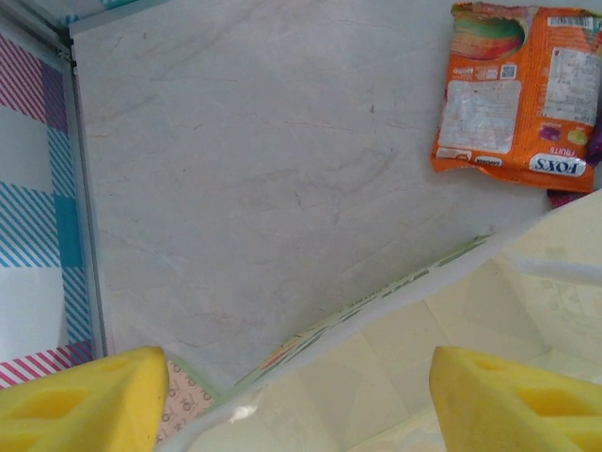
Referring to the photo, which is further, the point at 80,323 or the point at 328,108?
the point at 80,323

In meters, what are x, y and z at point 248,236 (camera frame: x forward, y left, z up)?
(0.370, 0.047, -0.010)

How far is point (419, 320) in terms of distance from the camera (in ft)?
1.093

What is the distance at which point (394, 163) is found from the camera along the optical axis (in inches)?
13.86

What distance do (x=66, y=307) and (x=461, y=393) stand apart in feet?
1.487

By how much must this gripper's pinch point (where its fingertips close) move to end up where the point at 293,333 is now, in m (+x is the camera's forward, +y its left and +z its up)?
(0.260, 0.003, -0.066)

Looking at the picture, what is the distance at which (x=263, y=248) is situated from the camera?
366 millimetres

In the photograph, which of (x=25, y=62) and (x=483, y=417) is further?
(x=25, y=62)

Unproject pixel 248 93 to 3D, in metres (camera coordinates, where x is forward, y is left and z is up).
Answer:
(0.386, 0.049, 0.140)

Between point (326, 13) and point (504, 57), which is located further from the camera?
point (326, 13)

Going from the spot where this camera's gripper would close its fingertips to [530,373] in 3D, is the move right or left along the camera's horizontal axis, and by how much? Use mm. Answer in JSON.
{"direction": "right", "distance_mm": 47}

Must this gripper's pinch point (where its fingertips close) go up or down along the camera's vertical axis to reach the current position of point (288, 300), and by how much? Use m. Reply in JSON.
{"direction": "down", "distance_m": 0.036}

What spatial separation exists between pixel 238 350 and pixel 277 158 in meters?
0.194

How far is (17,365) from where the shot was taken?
34.5 cm

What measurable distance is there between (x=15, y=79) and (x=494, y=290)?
1.798ft

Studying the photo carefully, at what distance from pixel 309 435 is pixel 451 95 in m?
0.336

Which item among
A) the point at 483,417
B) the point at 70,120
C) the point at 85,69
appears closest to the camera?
the point at 483,417

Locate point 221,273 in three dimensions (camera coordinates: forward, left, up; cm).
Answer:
(37.1, 7.4, -4.6)

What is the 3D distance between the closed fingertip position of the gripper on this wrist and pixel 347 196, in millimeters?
276

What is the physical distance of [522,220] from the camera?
327mm

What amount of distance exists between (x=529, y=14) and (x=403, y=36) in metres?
0.107

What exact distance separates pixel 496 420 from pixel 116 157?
0.429 meters

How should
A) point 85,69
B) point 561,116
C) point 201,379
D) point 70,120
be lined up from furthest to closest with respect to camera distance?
point 70,120
point 85,69
point 201,379
point 561,116

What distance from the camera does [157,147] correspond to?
399 mm

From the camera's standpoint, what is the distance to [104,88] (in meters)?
0.419

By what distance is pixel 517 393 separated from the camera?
6.9cm

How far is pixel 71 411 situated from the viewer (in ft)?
0.205
